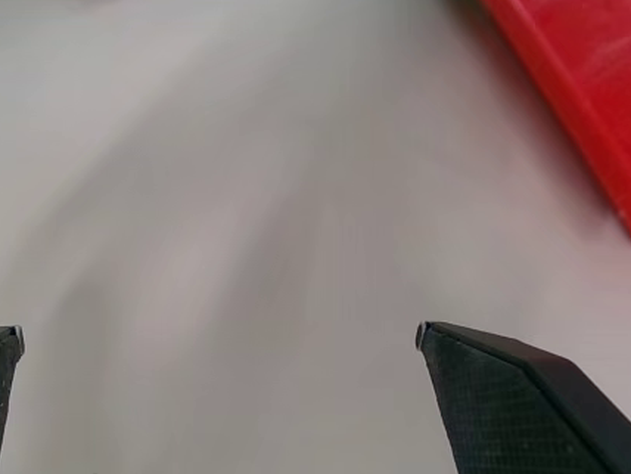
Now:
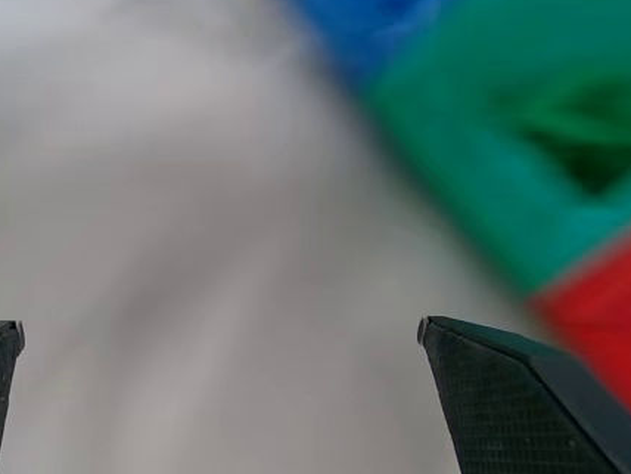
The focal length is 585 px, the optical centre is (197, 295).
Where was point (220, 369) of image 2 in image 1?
[111, 22]
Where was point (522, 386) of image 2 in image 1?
on the gripper
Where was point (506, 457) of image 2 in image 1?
on the gripper
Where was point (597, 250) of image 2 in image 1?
out of view
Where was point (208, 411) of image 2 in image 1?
[94, 53]
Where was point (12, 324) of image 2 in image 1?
on the gripper
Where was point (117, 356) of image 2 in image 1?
[17, 8]
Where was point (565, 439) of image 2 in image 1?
on the gripper
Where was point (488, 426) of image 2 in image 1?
on the gripper
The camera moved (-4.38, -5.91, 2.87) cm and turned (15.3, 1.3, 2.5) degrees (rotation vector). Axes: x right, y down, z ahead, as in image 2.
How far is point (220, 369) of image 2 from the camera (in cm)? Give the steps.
In image 1: (111, 22)
Lens distortion: small
Corrected for the turn = (111, 22) rotated by (-15.3, -1.3, -2.5) degrees = (97, 198)
Shift in y = 198 - 369 = -171 px
Pixels from centre = 198 - 295 = -97 px
Depth = (focal length · move down - pixels from centre · move ahead) / shift = (585 · (-5.91) - (-97) · 2.87) / (-171) = (-3457.35 - (-278.39)) / (-171) = -3178.96 / (-171) = 18.6 cm
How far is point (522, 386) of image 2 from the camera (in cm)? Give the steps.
In image 1: it moves with the camera, so can't triangulate
Depth by eye ≈ 7.3 cm
